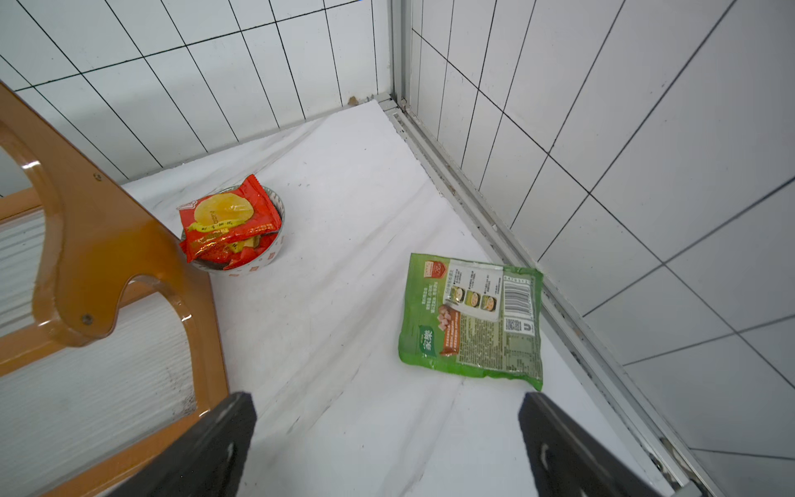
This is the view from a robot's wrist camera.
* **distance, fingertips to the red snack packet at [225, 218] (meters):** 0.30
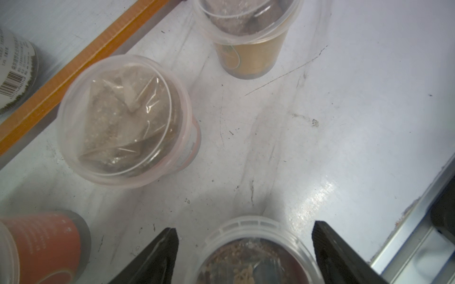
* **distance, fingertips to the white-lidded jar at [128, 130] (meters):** 0.08
